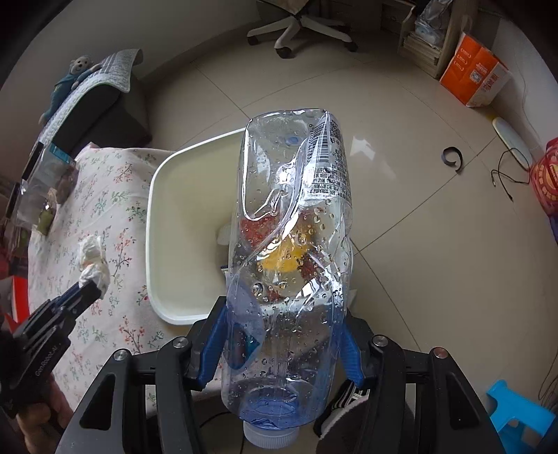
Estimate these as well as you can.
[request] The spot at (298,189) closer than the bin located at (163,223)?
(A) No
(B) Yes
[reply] B
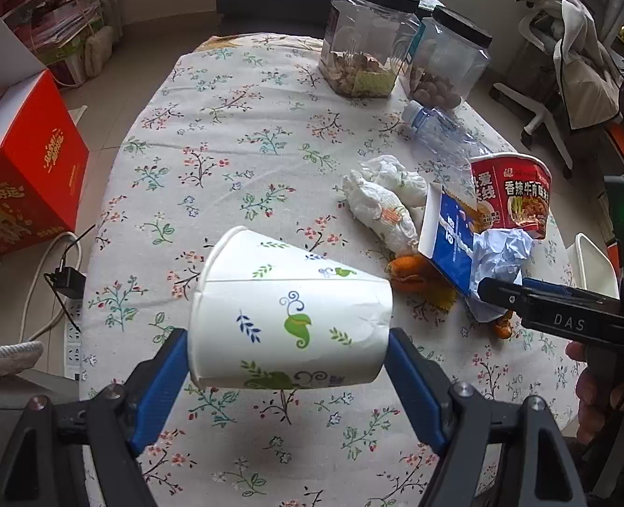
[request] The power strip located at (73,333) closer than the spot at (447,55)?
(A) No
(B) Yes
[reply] A
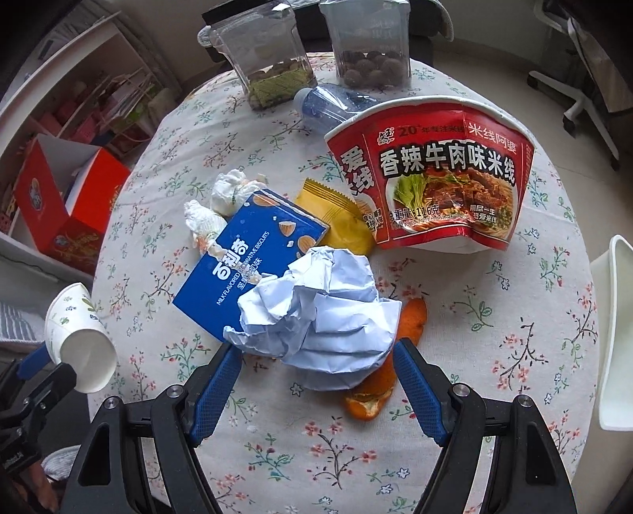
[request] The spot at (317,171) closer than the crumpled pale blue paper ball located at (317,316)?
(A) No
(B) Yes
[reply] A
